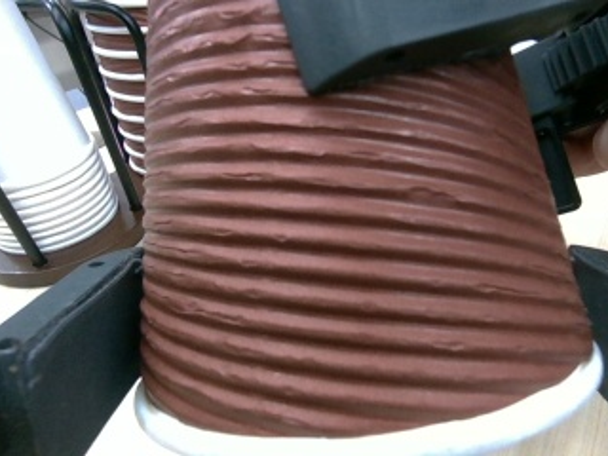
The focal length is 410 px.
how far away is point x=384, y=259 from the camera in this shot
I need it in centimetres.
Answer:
Point x=384, y=259 sits 5.3 cm from the camera.
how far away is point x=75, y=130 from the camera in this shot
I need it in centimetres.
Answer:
Point x=75, y=130 sits 23.5 cm from the camera.
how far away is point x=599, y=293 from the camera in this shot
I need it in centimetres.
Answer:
Point x=599, y=293 sits 7.1 cm from the camera.
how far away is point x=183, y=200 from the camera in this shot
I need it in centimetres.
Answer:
Point x=183, y=200 sits 6.3 cm from the camera.
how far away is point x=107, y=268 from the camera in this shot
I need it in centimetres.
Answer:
Point x=107, y=268 sits 7.7 cm from the camera.
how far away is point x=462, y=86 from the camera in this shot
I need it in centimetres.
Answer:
Point x=462, y=86 sits 5.8 cm from the camera.
